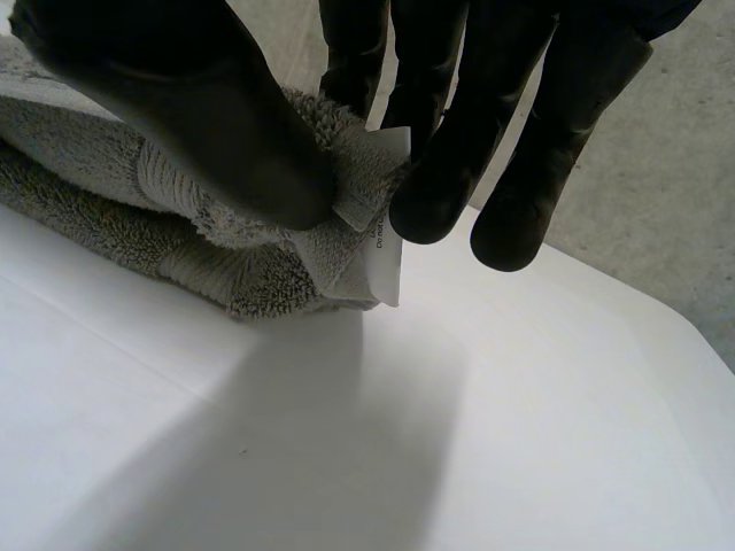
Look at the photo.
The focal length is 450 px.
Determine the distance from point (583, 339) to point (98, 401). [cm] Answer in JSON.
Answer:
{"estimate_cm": 35}
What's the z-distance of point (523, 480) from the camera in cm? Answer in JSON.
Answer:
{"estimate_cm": 20}
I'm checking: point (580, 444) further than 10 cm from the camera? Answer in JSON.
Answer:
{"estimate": true}
